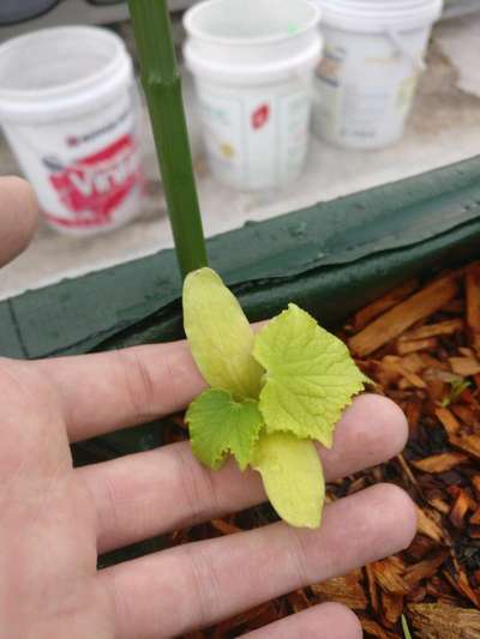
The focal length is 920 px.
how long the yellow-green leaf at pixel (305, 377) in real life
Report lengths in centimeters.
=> approx. 3.7 cm
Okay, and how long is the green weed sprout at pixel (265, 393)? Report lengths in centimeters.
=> approx. 7.2 cm
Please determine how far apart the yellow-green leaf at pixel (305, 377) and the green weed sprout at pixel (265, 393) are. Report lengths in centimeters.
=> approx. 1.2 cm
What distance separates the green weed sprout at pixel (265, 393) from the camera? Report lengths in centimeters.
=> approx. 23.6 cm
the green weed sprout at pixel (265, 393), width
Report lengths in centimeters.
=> approx. 4.6 cm
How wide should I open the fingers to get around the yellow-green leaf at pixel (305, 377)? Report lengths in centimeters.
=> approx. 2.5 cm
